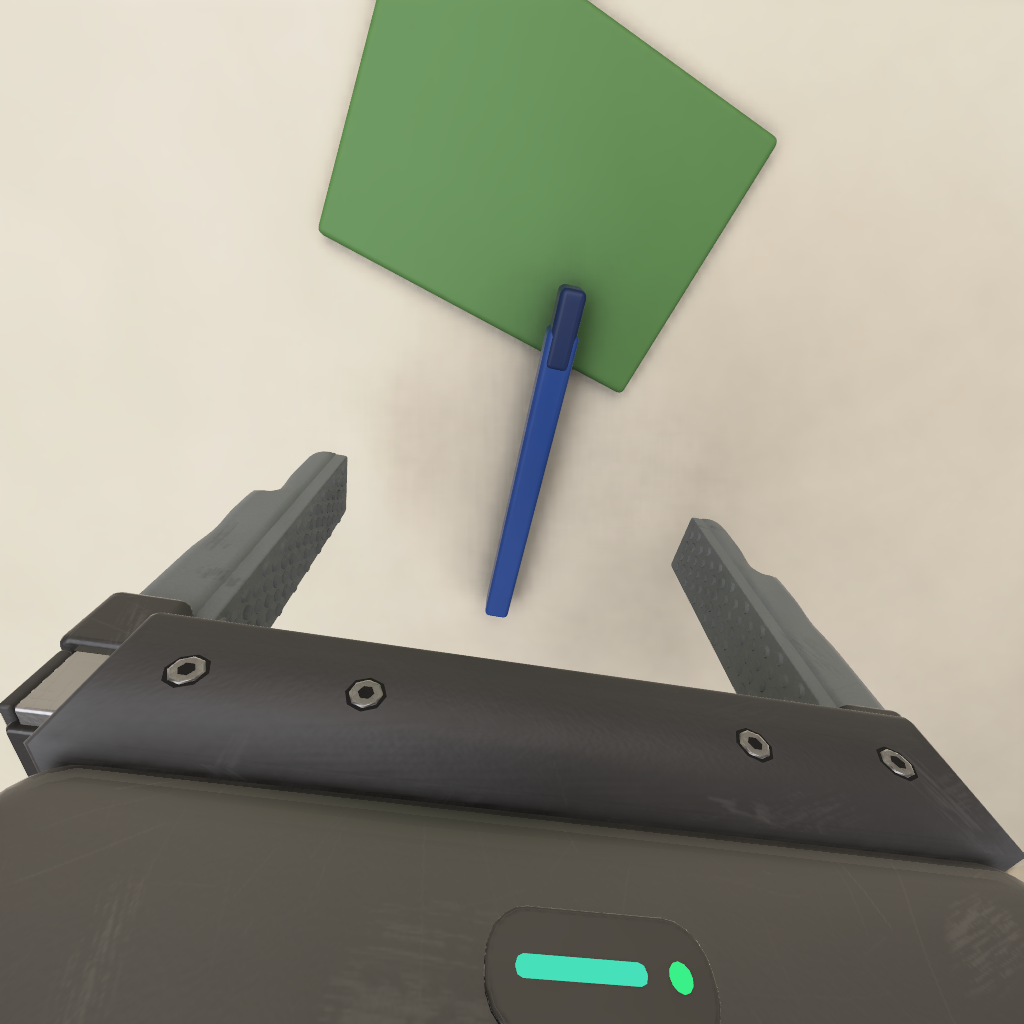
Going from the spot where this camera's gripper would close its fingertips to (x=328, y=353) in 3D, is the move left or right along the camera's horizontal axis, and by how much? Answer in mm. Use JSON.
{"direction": "left", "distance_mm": 66}

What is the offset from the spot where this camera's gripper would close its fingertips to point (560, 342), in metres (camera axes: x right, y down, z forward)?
(0.012, -0.052, -0.011)

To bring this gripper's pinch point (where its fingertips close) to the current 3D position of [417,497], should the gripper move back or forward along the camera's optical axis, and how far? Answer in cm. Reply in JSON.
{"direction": "forward", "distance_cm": 3.7}

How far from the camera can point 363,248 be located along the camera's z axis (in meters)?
0.143

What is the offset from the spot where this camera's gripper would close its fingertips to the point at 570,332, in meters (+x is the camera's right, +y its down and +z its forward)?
(0.015, -0.054, -0.012)

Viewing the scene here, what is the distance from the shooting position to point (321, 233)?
14.3 cm

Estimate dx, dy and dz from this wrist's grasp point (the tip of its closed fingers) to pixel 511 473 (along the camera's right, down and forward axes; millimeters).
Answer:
(-3, -16, 31)

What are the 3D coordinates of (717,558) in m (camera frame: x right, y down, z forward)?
(0.059, 0.013, 0.133)

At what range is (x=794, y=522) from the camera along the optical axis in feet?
0.630

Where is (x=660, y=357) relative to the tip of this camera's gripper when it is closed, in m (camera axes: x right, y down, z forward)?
(0.049, -0.054, 0.009)

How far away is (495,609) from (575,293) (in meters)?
0.126

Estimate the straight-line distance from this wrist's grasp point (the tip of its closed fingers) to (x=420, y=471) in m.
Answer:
0.052

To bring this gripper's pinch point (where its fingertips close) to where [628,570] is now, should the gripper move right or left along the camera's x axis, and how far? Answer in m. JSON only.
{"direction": "right", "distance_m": 0.049}

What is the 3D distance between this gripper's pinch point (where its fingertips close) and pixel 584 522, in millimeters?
50

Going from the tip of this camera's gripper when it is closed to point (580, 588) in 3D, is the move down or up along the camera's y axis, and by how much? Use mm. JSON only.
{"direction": "down", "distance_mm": 34}

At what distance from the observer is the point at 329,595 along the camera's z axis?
215 millimetres

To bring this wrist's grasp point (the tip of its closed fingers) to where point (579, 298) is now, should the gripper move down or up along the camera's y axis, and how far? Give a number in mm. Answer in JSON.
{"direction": "up", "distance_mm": 62}

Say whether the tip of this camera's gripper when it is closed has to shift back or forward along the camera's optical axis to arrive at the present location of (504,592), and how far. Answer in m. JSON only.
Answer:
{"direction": "forward", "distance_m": 0.042}
